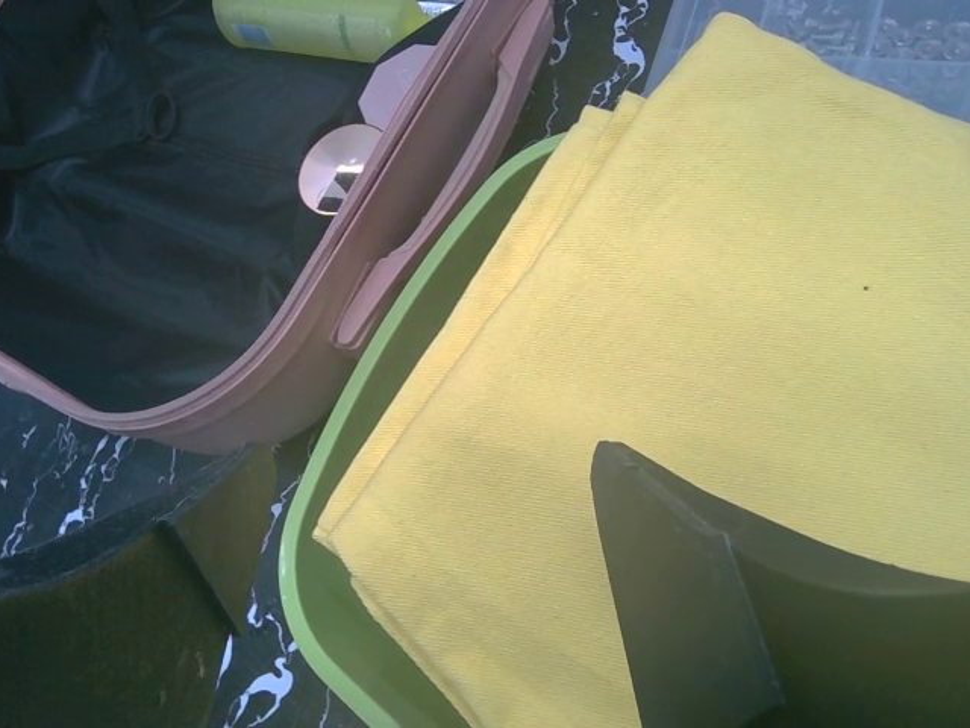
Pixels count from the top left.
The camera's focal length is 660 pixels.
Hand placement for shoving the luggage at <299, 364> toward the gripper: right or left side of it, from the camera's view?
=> Left.
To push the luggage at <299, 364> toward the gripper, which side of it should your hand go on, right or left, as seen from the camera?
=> Left.
